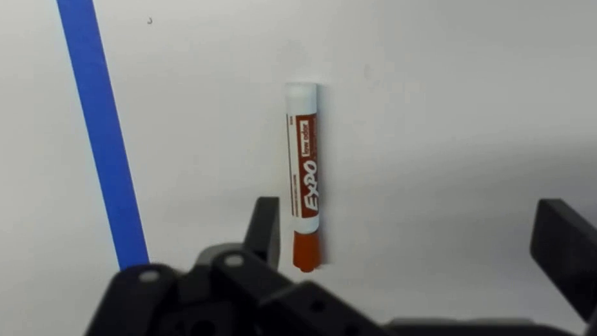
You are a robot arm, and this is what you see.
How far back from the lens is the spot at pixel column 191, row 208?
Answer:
Approx. 324 millimetres
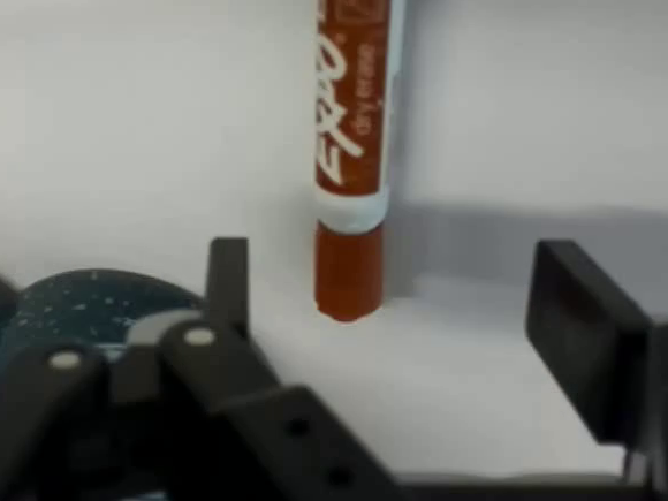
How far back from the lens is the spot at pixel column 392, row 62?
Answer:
Approx. 176 millimetres
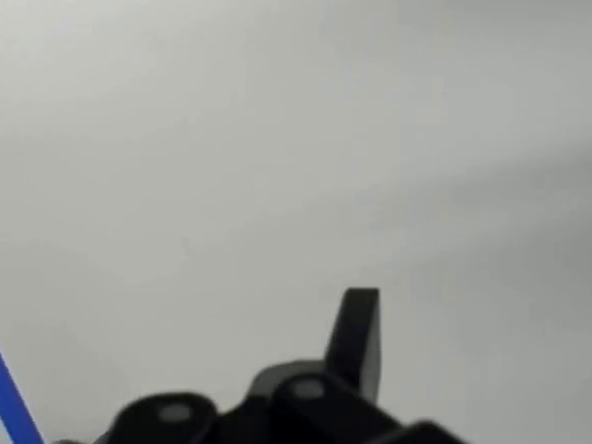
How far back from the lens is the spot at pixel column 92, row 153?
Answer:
Approx. 504 millimetres
